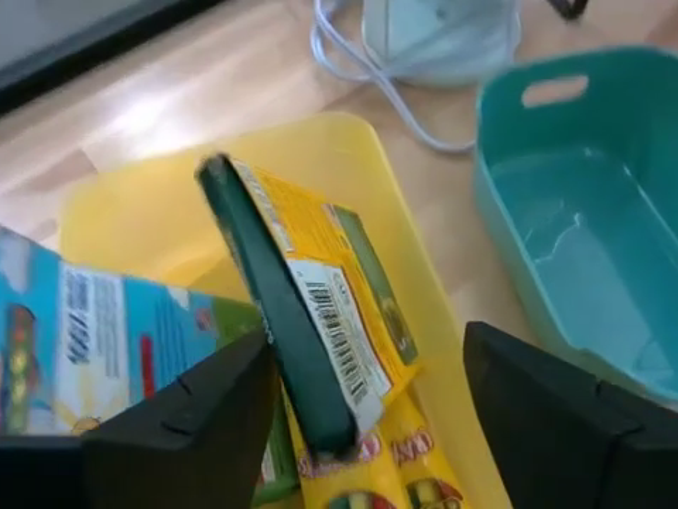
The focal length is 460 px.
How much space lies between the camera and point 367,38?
288 mm

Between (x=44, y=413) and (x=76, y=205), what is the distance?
0.17 metres

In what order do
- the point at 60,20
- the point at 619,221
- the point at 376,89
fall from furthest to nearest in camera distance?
the point at 60,20 > the point at 376,89 > the point at 619,221

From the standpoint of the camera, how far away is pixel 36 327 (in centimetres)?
12.1

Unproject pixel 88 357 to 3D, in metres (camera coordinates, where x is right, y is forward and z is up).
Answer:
(-0.072, 0.130, -0.030)

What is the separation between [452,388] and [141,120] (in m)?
0.24

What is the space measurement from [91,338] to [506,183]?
21.1cm

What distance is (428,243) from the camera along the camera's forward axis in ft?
0.77

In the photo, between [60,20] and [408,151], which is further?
[60,20]

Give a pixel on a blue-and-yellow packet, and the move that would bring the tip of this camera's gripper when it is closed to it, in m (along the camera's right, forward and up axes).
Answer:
[91, 355], offset (-0.081, 0.021, -0.009)

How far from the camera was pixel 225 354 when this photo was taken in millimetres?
84

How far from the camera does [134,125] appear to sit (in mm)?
283

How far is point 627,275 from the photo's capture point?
0.22 meters

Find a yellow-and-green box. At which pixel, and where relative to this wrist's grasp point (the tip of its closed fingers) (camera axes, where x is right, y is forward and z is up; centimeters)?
[317,340], offset (-1.3, -1.7, 0.3)

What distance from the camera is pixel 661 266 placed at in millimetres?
222

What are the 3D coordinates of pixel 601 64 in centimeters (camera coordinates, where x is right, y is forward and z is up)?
(12.6, 22.0, 9.1)

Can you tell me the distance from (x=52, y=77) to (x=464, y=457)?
329mm

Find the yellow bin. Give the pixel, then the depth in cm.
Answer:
(139, 212), 25.1 cm

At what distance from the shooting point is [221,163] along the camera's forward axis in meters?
0.11

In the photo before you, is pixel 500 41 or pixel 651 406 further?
pixel 500 41
